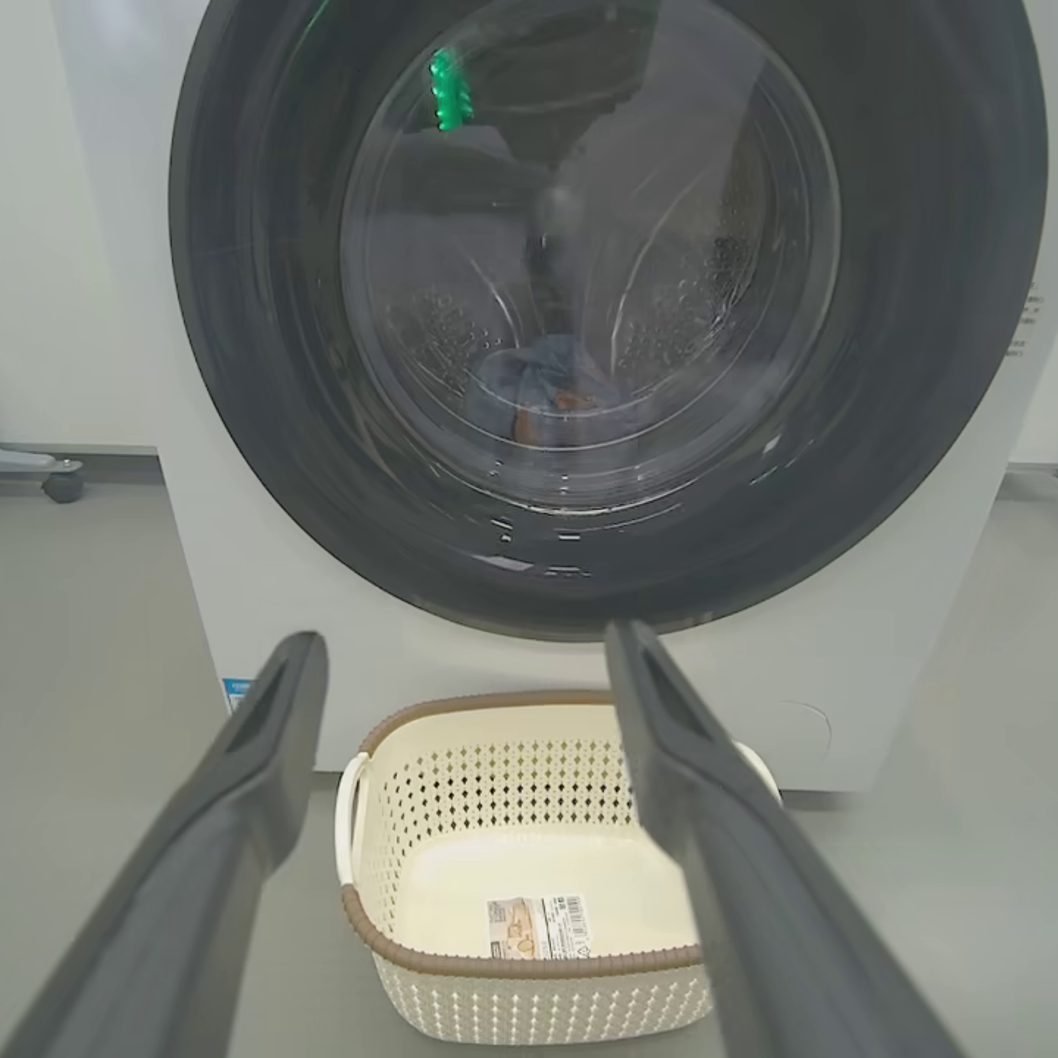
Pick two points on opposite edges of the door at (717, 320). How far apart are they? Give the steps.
Actual size ≈ 46.5 cm
Endpoints: (184, 320), (1016, 320)
Apparent size = 1016 − 184 = 832 px
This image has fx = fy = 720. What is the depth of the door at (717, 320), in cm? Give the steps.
Distance = focal length × actual size ÷ apparent size = 720 × 46.5 ÷ 832 = 40.2 cm
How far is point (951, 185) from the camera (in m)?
0.366
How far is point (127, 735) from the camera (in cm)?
65.6
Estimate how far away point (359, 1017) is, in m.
0.493
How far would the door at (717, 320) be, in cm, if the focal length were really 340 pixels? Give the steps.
Distance = focal length × actual size ÷ apparent size = 340 × 46.5 ÷ 832 = 19.0 cm
